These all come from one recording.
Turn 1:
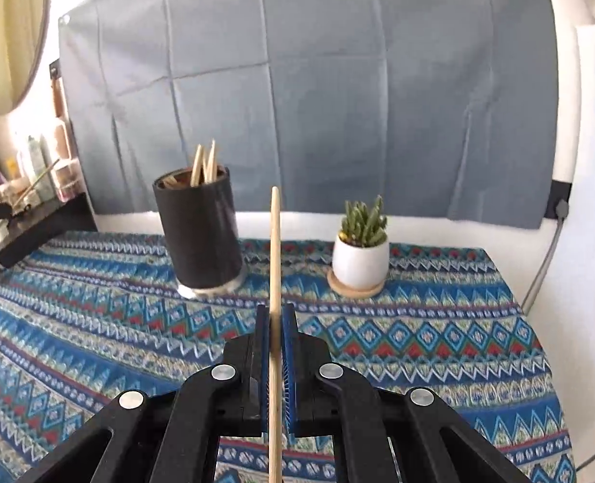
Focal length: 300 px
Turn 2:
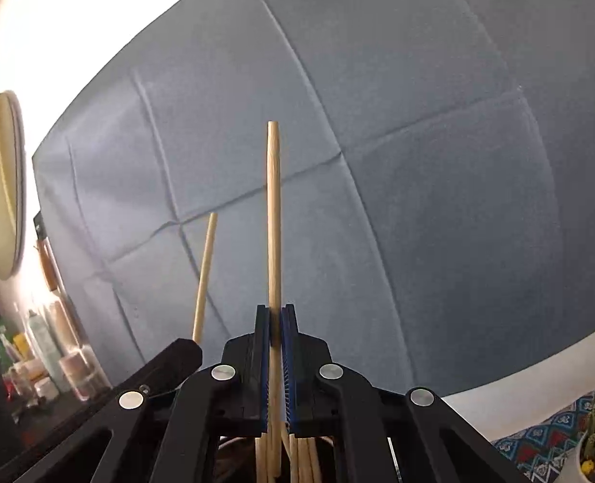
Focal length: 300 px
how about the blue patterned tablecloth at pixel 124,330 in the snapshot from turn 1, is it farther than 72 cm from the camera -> no
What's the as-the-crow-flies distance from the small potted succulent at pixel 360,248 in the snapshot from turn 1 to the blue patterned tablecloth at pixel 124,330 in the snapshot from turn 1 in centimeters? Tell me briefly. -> 33.5 cm
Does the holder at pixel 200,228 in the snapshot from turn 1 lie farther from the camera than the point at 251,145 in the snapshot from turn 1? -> no
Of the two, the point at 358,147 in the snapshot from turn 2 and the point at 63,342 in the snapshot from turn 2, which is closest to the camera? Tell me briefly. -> The closer one is the point at 358,147 in the snapshot from turn 2.
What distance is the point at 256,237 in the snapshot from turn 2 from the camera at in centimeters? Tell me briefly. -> Roughly 31.8 cm from the viewpoint.
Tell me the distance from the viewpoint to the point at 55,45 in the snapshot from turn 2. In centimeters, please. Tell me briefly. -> 36.8 cm from the camera.
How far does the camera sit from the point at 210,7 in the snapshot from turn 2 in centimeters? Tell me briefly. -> Its depth is about 27.8 cm.
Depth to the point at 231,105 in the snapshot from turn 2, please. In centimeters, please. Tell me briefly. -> 29.9 cm, roughly.
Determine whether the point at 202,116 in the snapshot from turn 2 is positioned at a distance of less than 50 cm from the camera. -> yes
